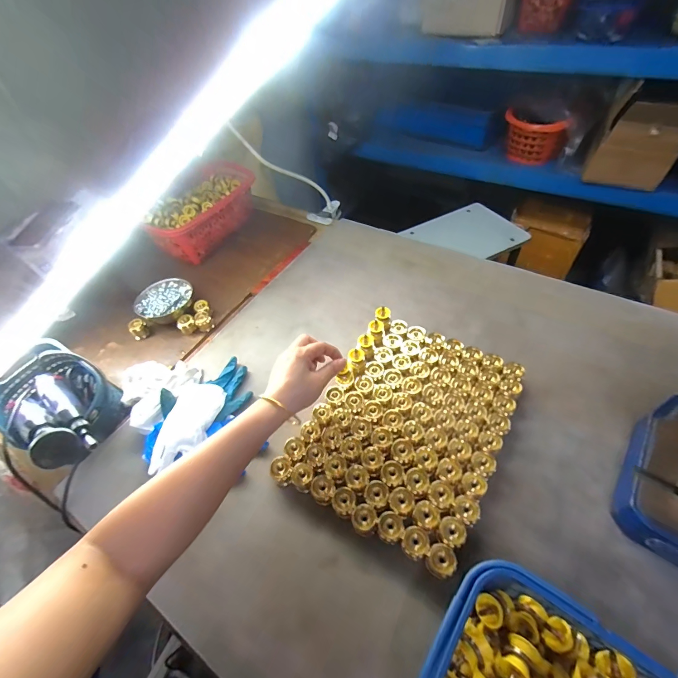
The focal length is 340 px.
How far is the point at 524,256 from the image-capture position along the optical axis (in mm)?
1166

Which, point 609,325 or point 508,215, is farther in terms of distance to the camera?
point 508,215

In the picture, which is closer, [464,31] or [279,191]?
[464,31]

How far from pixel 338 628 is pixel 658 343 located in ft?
2.135

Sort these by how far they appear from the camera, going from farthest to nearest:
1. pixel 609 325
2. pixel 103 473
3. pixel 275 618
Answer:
pixel 609 325 → pixel 103 473 → pixel 275 618

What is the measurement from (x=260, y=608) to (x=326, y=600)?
0.075 meters

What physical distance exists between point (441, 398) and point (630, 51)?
96.1 cm

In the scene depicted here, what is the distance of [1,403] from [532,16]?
1462mm

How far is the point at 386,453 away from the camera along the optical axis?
45.7 centimetres

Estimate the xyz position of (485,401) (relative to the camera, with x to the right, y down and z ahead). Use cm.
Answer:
(21.3, 9.1, 49.2)

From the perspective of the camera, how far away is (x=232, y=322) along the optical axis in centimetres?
66.3

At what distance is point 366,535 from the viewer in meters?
0.421

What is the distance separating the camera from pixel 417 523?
40.2cm

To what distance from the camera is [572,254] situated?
3.609ft

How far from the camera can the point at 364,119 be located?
1167mm

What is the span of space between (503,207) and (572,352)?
2.748 ft

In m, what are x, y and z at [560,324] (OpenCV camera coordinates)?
(0.381, -0.025, 0.578)

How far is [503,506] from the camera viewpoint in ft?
1.386

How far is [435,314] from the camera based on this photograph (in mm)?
644

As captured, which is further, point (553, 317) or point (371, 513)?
point (553, 317)

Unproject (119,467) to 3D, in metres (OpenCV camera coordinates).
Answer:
(-0.340, 0.200, 0.523)

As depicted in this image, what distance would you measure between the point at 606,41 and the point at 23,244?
135.8 centimetres

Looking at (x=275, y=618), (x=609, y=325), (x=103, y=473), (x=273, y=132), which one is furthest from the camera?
(x=273, y=132)
